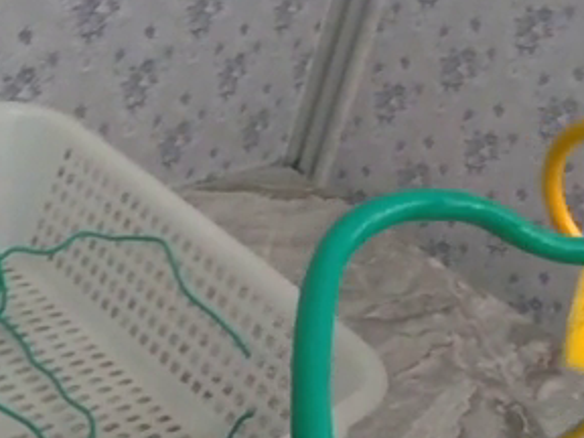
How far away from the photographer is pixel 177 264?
501 millimetres

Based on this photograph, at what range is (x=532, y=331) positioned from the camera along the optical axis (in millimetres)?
708

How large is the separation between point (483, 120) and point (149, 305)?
42.6 centimetres

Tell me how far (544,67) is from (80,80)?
417 millimetres

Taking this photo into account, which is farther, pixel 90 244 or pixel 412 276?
pixel 412 276

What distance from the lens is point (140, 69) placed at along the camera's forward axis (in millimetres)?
683

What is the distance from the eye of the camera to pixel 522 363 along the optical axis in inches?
25.76

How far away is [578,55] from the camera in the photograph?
0.722 m

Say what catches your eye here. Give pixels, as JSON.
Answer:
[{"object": "thin green cable", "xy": [315, 392]}]

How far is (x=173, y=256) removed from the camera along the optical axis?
0.504m

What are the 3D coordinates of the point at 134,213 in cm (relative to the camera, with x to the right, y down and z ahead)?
(-10.1, -0.3, 52.4)

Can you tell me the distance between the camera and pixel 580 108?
0.731 metres

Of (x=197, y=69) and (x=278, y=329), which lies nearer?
(x=278, y=329)

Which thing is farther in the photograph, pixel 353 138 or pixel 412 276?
pixel 353 138

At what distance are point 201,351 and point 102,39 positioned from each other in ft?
0.919

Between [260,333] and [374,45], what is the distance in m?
0.479

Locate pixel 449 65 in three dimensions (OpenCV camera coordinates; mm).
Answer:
(159, -154, 806)

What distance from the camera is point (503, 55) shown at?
0.768 m
